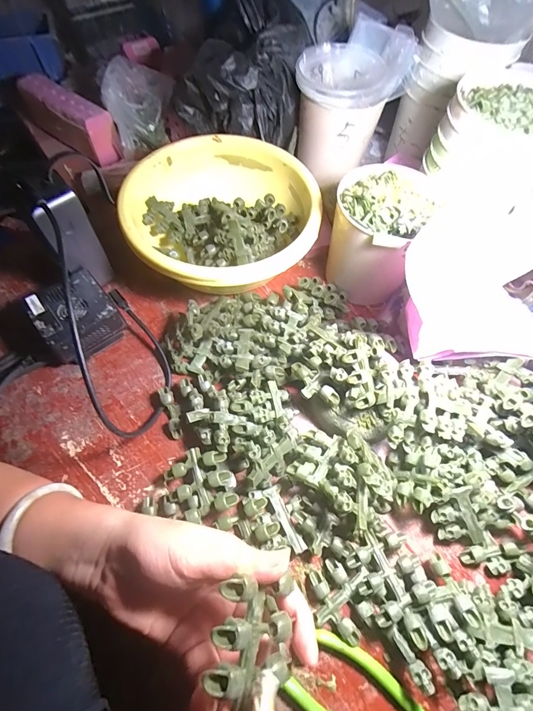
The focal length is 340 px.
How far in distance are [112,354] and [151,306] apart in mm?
75

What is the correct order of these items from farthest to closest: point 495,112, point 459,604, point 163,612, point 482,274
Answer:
point 482,274 > point 495,112 > point 459,604 > point 163,612

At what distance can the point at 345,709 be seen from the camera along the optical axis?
26.0cm

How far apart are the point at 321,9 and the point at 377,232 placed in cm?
47.7

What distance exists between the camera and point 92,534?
23.4cm

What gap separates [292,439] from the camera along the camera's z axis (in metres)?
0.33

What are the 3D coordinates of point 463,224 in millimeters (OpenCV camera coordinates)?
(214, -142, 372)

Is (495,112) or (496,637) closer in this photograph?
(496,637)

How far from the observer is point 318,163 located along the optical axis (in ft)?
1.63

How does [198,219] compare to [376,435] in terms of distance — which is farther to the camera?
[198,219]

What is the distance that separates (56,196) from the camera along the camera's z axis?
314 mm

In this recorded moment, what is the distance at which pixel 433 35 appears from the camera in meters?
0.40

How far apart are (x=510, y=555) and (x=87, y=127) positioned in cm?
72.1

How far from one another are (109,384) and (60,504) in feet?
0.46

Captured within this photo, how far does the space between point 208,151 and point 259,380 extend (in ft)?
1.02

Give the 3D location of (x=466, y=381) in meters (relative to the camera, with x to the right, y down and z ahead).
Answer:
(0.214, 0.028, 0.366)

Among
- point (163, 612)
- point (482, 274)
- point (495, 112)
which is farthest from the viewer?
point (482, 274)

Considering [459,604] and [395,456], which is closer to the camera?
[459,604]

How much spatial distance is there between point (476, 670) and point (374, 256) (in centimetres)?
34.8

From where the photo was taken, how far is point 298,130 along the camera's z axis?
1.606 feet

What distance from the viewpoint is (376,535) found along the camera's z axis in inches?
12.05

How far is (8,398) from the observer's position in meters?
0.36

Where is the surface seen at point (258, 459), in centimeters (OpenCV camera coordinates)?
(-0.7, 9.1, 30.1)
